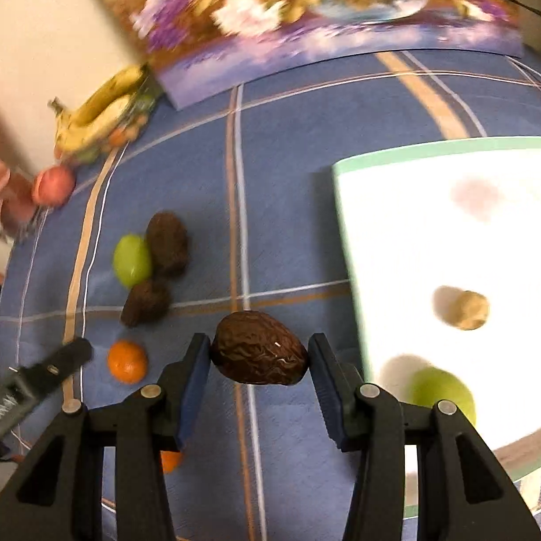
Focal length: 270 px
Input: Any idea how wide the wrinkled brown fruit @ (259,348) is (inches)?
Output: 1.6 inches
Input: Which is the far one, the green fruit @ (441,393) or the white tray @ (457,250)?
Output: the white tray
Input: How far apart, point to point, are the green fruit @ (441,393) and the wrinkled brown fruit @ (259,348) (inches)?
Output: 3.9 inches
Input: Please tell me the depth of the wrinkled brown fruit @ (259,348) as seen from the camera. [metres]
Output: 0.108 metres
